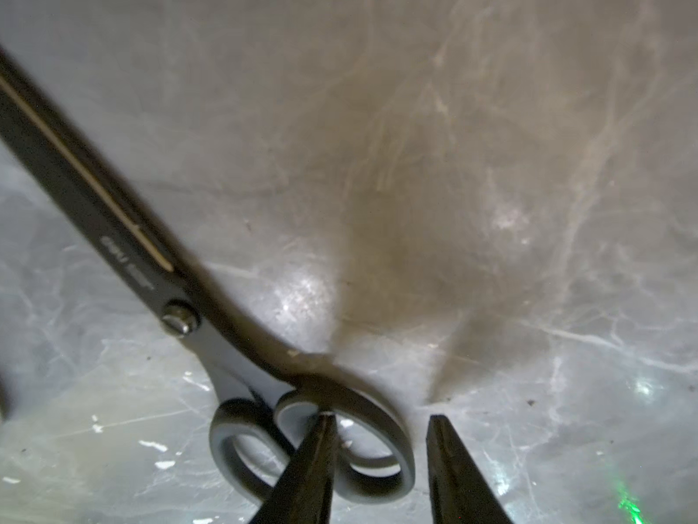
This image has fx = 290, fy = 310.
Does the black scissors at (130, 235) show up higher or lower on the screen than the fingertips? higher
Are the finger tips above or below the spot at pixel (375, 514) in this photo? above
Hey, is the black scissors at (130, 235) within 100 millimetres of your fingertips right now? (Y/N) Y
